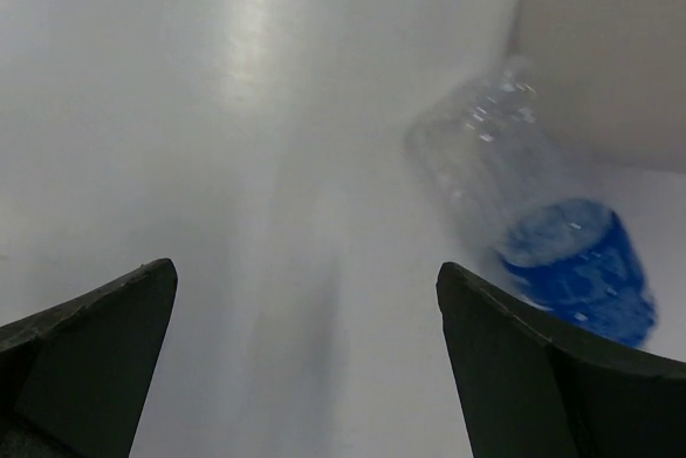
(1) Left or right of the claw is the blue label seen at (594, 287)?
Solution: right
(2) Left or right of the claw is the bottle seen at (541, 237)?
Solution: right
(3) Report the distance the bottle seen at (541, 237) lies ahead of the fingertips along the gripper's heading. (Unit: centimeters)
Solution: 7.4 centimeters
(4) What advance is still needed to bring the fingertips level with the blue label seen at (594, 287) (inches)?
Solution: 1.6 inches
